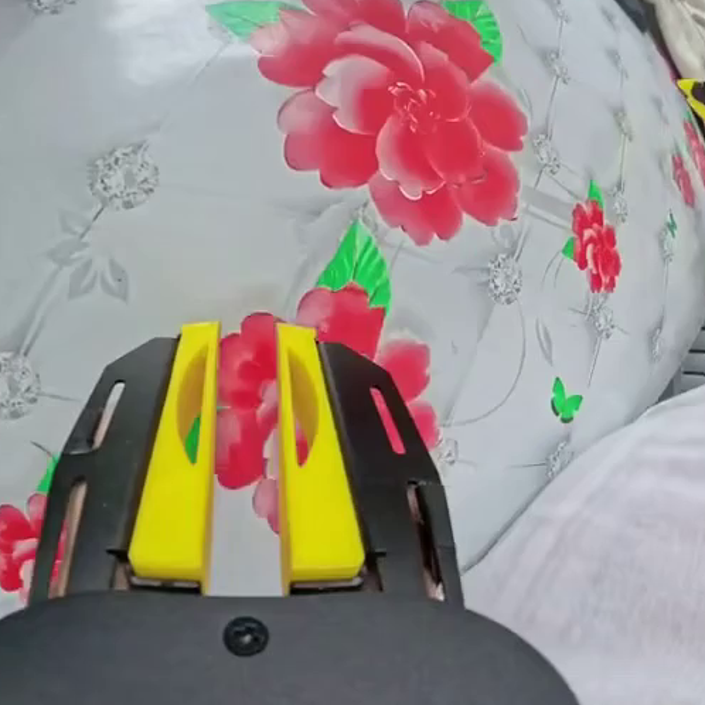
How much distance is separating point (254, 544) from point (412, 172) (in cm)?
24.0

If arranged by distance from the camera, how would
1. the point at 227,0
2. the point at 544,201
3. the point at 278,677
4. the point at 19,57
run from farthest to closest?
1. the point at 544,201
2. the point at 227,0
3. the point at 19,57
4. the point at 278,677

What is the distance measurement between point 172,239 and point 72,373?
0.280ft

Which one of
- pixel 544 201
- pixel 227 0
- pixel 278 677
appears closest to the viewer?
pixel 278 677

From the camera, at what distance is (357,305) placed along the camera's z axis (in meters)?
0.223

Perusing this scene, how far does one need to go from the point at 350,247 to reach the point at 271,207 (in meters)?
0.050

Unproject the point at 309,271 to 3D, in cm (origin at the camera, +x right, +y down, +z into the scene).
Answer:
(-2.3, -4.4, 21.1)

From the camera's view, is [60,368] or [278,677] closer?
[278,677]

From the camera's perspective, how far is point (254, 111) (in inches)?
7.72

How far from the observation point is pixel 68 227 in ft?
0.521

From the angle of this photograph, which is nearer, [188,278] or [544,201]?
[188,278]

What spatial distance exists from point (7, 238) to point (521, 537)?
1.265 feet

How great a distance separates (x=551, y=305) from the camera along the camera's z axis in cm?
28.7

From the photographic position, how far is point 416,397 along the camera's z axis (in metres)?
0.240

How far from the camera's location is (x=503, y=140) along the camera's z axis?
27.0 centimetres

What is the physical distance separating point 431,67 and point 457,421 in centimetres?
24.5

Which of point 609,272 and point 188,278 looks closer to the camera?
point 188,278

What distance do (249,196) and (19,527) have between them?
0.224 metres

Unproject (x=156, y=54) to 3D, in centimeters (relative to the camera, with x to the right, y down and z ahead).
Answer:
(-10.5, -17.5, 17.1)

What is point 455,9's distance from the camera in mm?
260

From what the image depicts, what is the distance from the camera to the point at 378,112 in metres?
0.227

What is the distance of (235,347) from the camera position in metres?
0.197

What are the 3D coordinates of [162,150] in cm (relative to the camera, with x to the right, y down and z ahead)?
(-9.7, -10.8, 17.7)
